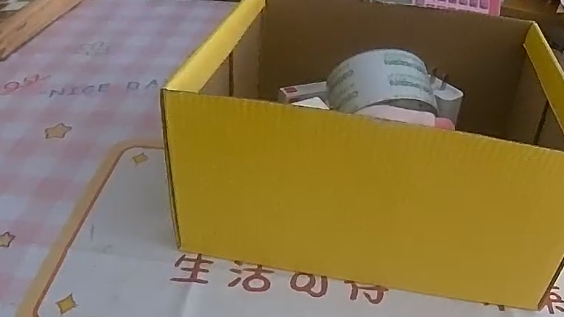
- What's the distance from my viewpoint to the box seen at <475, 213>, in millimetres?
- roughly 286 mm
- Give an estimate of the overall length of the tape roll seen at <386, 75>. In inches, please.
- roughly 3.1 in
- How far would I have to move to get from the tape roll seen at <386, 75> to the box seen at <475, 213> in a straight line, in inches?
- roughly 5.5 in
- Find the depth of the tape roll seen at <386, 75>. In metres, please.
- roughly 0.379 m
